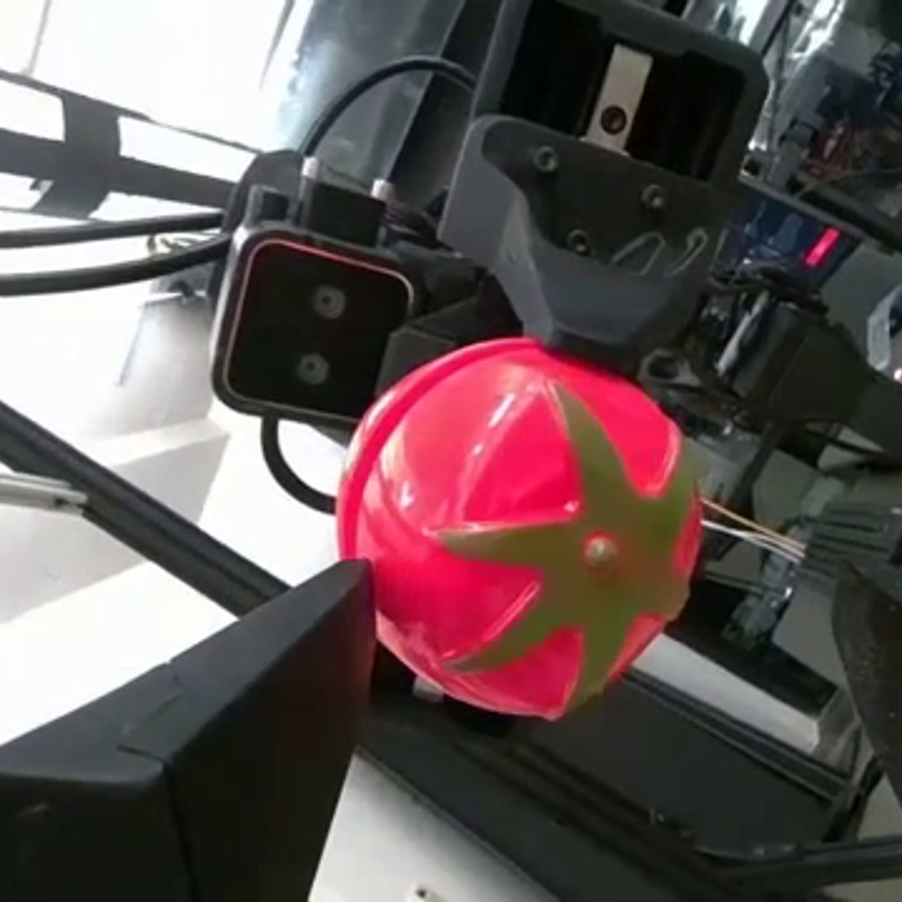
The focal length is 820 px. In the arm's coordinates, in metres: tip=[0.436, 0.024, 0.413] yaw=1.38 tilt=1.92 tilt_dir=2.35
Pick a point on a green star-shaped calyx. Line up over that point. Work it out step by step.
Green star-shaped calyx: at (600, 552)
Where the gripper would land: (617, 590)
Error right in the image ≈ 0.002 m
Error up in the image ≈ -0.008 m (measured in the arm's xy plane; from this camera angle, the point appears above the landing spot)
Image right, in the arm's axes = (cos(yaw), sin(yaw)) = (cos(1.38), sin(1.38)) = (0.190, 0.982)
Image up, in the arm's axes = (-sin(yaw), cos(yaw)) = (-0.982, 0.190)
Move = error right · image right + error up · image up = 0.002 · (0.190, 0.982) + (-0.008) · (-0.982, 0.190) = (0.008, 0.000) m
Goal = tip + move = (0.436, 0.024) + (0.008, 0.000) = (0.444, 0.024) m
Length of the move = √(0.008² + 0.000²) = 0.008 m
Already lined up (within 0.02 m)? 0.008 < 0.02, so yes
